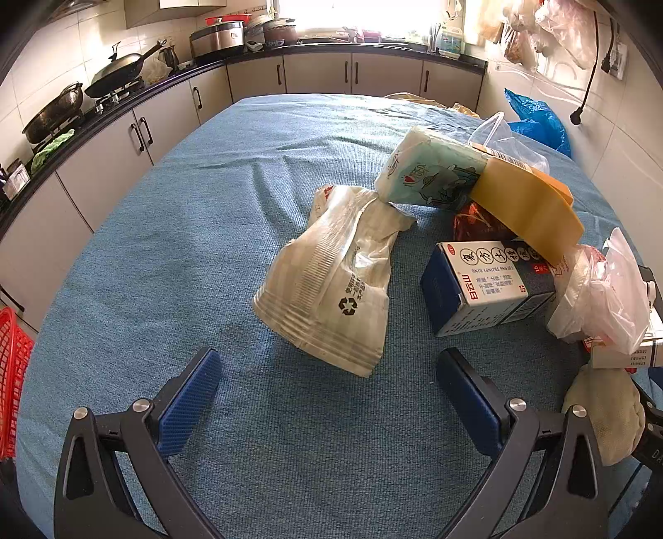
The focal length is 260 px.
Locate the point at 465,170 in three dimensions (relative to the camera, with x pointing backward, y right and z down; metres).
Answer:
(-0.124, 0.080, -0.061)

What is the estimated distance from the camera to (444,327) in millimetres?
109

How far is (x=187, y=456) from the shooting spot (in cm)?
8.0

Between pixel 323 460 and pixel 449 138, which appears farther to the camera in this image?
pixel 449 138

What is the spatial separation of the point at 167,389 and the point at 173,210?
0.16m

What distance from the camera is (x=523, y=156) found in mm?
164

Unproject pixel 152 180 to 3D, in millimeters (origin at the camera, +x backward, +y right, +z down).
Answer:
(-214, -192, -104)

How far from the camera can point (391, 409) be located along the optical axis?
97mm

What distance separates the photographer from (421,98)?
2.101 feet

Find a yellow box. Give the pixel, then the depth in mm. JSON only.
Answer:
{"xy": [526, 207], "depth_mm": 95}

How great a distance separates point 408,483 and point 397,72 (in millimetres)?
1477

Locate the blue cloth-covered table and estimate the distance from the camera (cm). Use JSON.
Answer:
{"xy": [166, 232], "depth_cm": 16.2}

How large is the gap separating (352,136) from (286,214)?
14.7cm

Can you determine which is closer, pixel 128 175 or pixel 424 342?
pixel 424 342

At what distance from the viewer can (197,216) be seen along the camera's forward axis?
172 mm

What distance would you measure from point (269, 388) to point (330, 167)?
0.18m

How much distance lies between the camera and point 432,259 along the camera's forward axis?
0.12 m

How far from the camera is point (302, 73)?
104.9 centimetres
